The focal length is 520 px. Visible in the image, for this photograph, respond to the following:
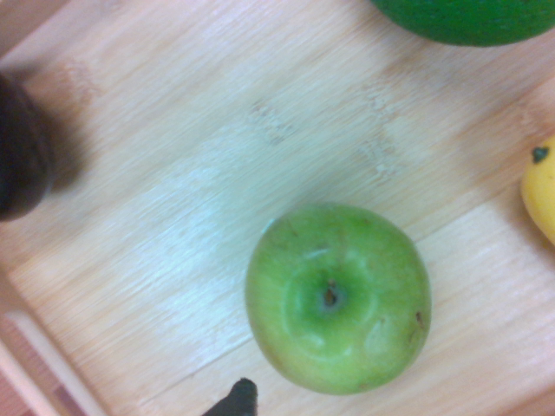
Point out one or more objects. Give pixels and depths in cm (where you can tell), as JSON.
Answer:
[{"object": "darker green fruit", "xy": [460, 16]}, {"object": "light wooden tray", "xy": [173, 225], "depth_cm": 20.6}, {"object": "dark fruit", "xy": [16, 148], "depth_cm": 18.3}, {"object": "yellow-green apple", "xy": [337, 297], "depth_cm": 15.5}]

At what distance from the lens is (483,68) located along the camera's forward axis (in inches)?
7.31

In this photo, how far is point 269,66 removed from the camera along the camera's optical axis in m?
0.19

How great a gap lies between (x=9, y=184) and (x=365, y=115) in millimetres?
127

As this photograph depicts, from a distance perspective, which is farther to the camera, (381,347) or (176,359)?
(176,359)

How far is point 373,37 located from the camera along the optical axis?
0.618ft

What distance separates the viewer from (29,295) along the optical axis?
215 mm

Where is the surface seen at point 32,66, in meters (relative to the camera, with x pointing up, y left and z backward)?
(0.054, 0.094, -0.203)

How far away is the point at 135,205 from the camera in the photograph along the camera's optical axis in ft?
0.68

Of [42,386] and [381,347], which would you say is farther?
[42,386]

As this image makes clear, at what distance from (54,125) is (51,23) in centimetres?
3.8

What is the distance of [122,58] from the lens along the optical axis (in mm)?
198

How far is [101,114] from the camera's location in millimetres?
202

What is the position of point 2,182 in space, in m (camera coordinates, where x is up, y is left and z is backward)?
(0.009, 0.093, -0.179)

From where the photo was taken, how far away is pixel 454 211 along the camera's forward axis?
19.3cm

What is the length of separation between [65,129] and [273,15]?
3.58 inches

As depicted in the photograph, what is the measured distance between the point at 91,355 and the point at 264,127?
11.6 centimetres
